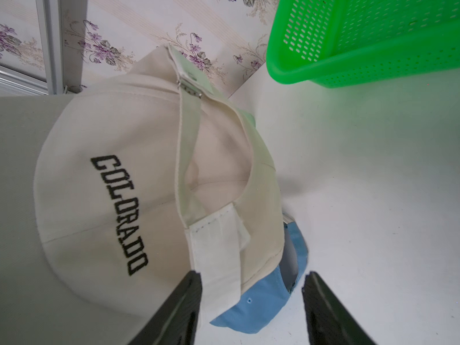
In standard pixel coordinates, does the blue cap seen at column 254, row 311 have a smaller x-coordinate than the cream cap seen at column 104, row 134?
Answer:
no
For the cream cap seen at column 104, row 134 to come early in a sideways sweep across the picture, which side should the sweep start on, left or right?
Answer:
left
